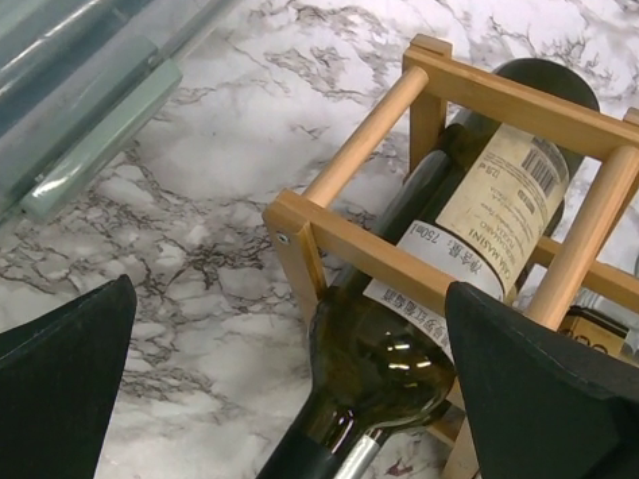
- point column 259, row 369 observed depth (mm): 386
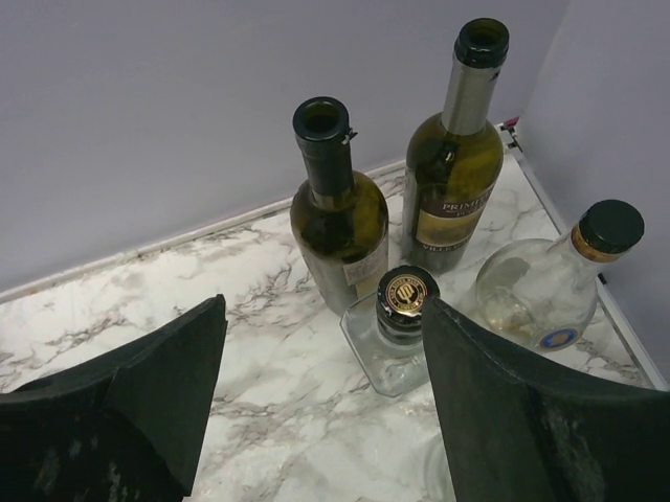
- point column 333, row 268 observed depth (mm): 311
